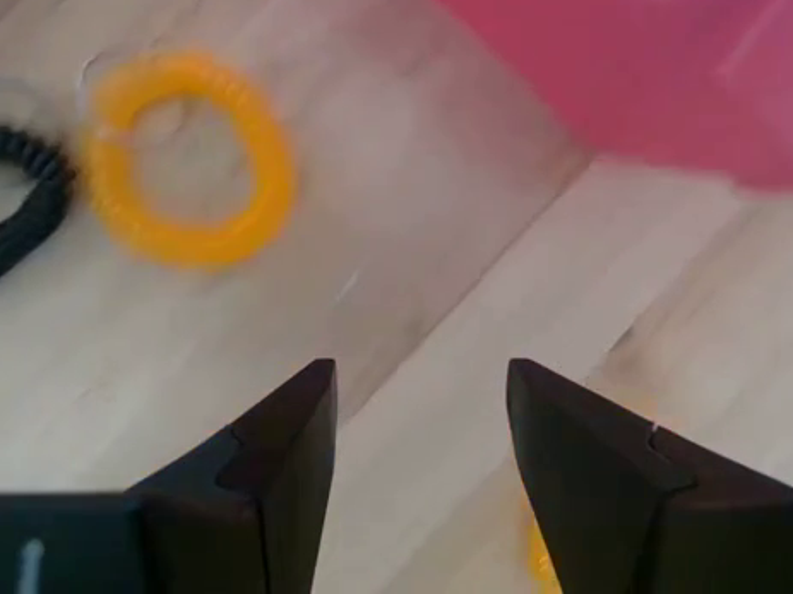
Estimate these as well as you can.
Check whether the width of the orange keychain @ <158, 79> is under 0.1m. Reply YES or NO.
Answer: YES
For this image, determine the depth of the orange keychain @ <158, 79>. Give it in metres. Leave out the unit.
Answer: 0.136
